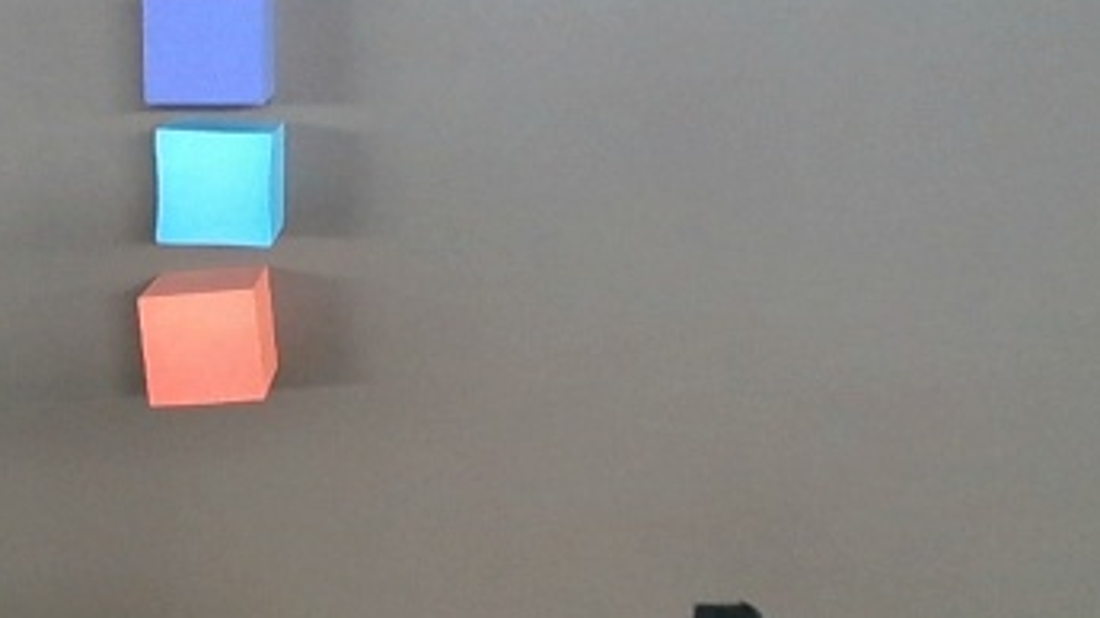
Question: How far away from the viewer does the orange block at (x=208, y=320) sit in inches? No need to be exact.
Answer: about 26 inches

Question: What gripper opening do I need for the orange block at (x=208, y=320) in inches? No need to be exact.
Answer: about 3 inches

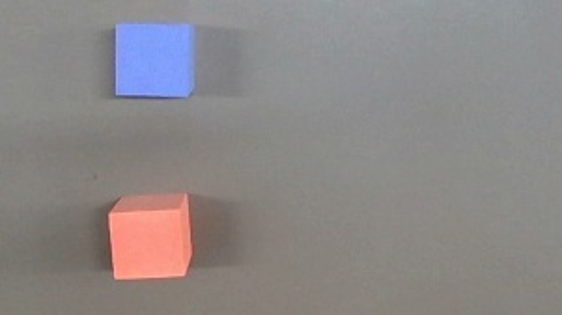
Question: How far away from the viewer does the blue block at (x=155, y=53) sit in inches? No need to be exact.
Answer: about 24 inches

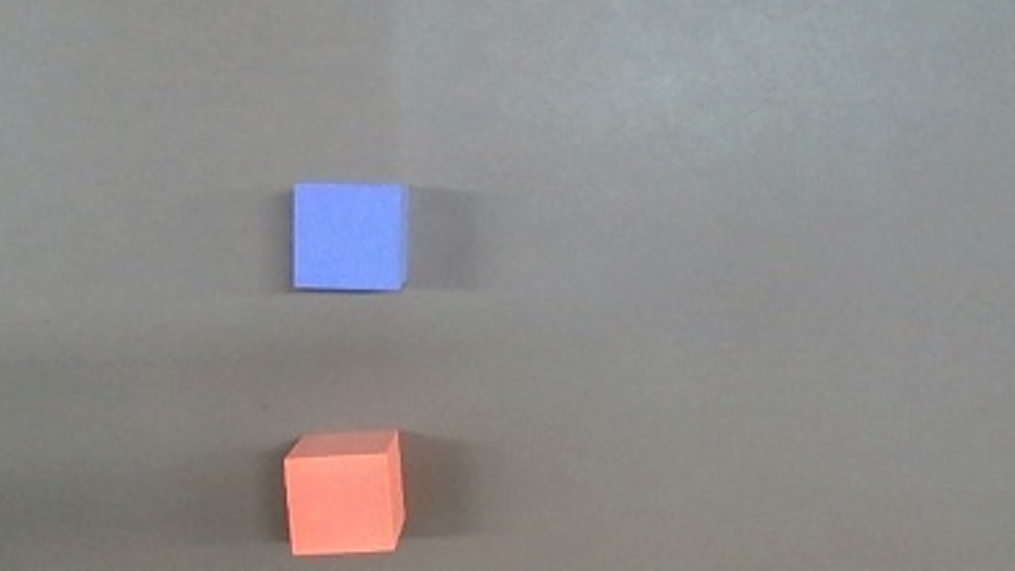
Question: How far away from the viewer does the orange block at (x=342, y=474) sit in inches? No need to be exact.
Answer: about 25 inches

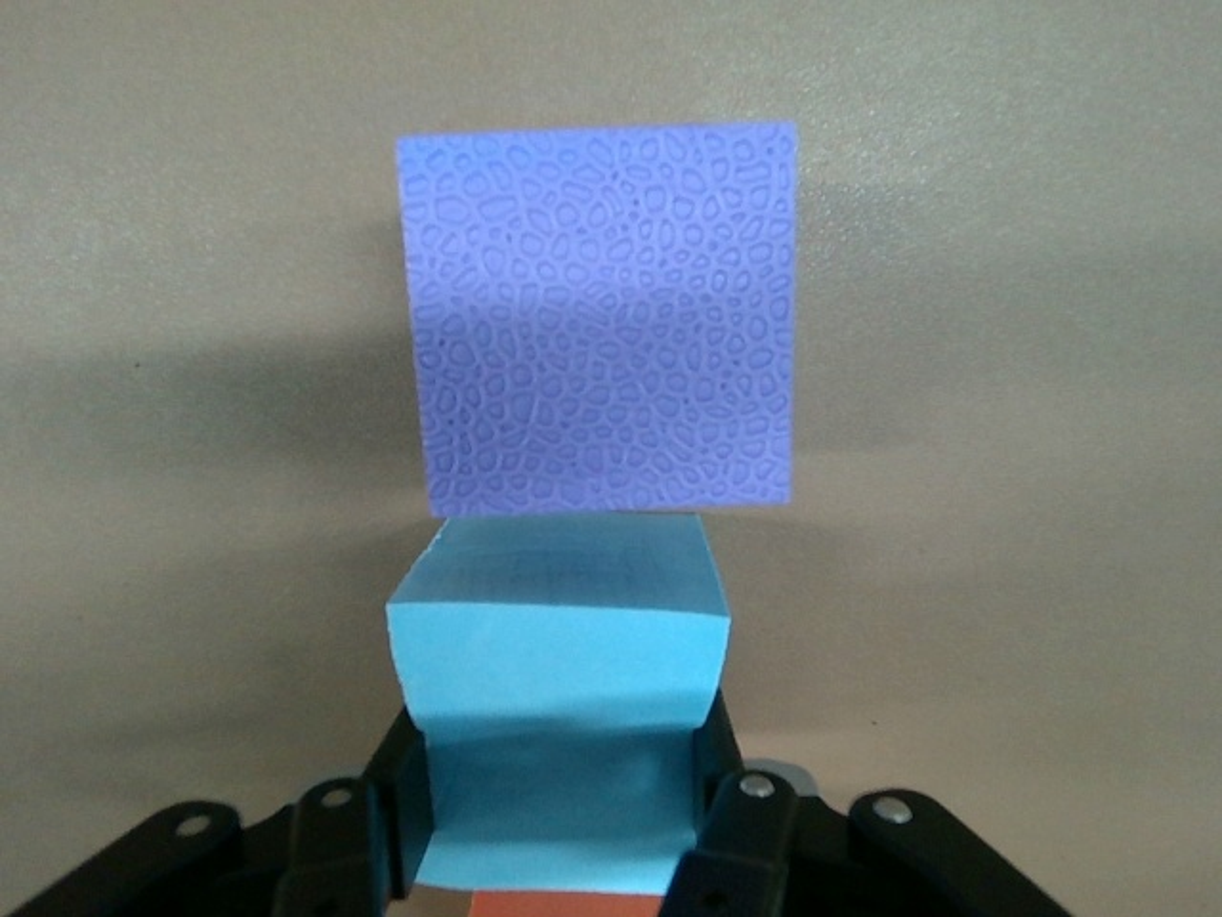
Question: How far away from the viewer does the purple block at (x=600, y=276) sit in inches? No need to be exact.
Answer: about 4 inches

